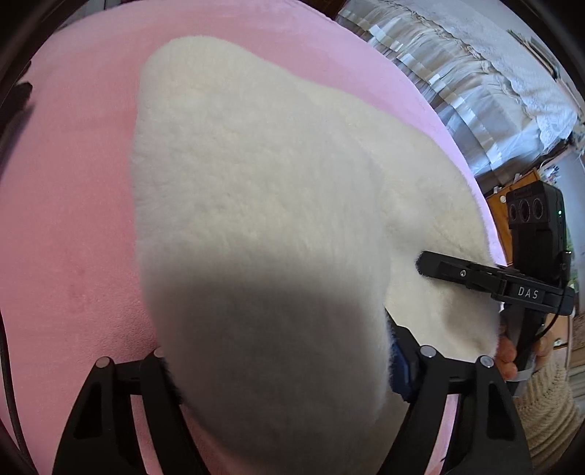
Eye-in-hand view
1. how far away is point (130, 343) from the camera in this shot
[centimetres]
8.6cm
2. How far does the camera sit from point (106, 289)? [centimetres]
8.9cm
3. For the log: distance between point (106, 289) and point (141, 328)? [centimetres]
2.9cm
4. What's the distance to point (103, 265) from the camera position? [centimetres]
9.2cm
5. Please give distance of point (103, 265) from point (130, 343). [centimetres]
4.5cm
